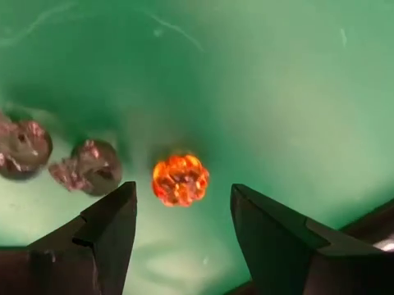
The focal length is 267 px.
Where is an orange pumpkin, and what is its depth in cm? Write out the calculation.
Location: (180, 180)
Edge pixels: (152, 180), (208, 180)
Size in pixels = 208 - 152 = 56 px
Real size ≈ 2.3 cm
Distance from the camera = focal length × real size / size in pixels = 267 × 2.3 / 56 = 11.0 cm
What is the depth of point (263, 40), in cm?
8.2
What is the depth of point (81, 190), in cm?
10.4
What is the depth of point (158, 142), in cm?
10.1
